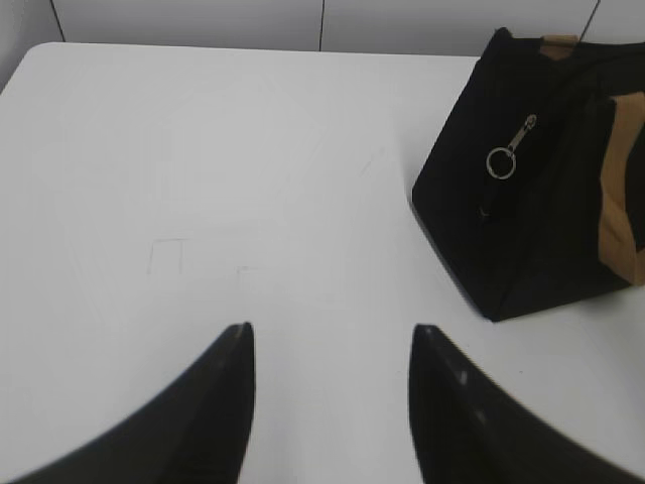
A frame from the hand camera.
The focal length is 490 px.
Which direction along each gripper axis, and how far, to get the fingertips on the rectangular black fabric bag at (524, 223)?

13.5 centimeters right, then 4.5 centimeters down, then 22.5 centimeters forward

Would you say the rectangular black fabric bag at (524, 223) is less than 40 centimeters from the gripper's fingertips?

yes

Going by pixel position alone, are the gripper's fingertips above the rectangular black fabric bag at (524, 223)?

no

